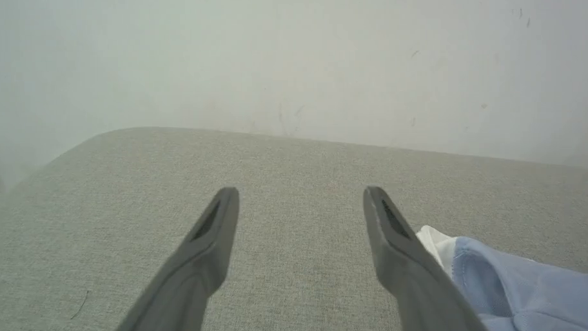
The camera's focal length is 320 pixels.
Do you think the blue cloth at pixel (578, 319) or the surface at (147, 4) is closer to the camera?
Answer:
The blue cloth at pixel (578, 319).
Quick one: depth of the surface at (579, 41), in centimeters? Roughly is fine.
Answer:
51 centimeters.
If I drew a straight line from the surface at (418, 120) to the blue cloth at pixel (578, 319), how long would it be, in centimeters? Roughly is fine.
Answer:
48 centimeters.
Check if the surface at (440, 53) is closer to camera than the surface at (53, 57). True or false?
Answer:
True.
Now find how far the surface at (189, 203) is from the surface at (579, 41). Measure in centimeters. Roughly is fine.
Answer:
69 centimeters.
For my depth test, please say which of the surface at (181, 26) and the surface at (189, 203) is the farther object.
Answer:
The surface at (181, 26).
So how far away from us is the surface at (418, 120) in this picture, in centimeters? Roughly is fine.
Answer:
62 centimeters.
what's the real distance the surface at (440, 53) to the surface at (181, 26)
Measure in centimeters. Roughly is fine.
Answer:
48 centimeters.
